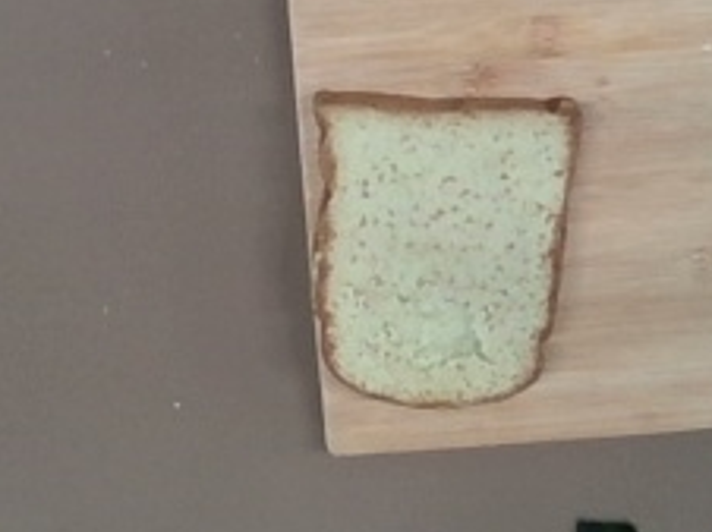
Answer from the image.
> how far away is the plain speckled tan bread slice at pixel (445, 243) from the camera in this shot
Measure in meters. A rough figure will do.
0.55 m.
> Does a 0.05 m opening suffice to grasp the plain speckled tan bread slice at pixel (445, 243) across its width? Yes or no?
no
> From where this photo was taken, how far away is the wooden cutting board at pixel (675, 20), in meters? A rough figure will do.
The depth is 0.53 m.
